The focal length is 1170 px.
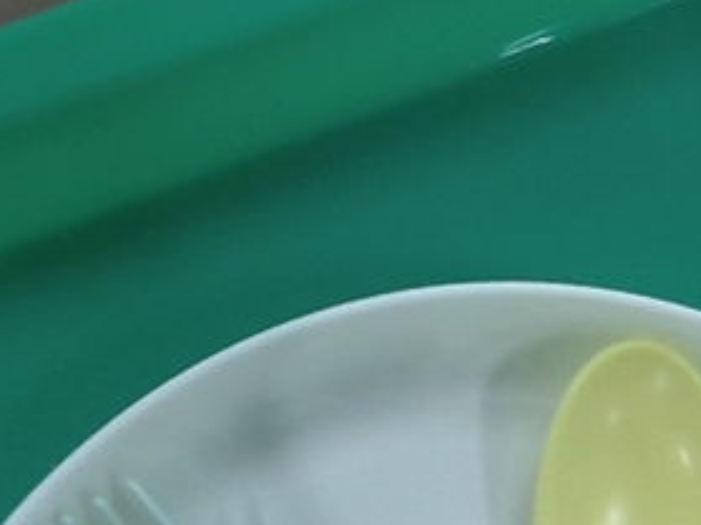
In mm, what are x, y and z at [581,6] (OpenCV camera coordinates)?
(39, -44, 197)

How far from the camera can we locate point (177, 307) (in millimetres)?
196

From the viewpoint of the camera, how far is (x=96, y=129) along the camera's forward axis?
177 mm

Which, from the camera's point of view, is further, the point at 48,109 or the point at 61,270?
the point at 61,270

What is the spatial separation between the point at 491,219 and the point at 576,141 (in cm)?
2.0

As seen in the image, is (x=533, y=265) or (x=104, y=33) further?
(x=533, y=265)

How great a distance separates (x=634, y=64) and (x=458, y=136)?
34 mm

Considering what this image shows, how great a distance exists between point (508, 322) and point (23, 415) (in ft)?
0.27

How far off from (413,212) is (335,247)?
0.048 ft

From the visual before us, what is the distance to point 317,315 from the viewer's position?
179 millimetres

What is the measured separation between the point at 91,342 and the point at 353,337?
0.152 feet

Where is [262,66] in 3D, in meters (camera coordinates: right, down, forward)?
(-0.013, -0.030, 0.179)

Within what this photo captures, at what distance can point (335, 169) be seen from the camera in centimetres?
19.9

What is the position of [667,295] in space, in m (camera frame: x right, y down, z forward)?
(0.054, 0.006, 0.197)

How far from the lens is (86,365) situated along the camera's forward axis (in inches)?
7.67

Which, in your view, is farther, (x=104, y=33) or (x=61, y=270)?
(x=61, y=270)

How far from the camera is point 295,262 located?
0.646ft

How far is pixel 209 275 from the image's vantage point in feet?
0.65

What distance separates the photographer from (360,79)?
191 mm

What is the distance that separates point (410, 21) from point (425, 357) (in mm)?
53

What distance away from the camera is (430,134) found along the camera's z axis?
200mm
